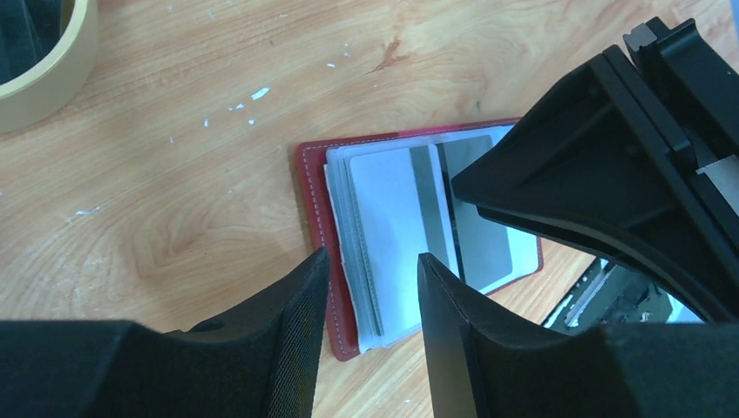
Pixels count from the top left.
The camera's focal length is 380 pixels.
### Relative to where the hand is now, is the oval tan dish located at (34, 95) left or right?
Left!

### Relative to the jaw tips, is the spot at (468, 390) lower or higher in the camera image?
Lower.

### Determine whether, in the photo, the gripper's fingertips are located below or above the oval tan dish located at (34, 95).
Below.

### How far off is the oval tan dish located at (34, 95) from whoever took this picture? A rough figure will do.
Around 4 inches.

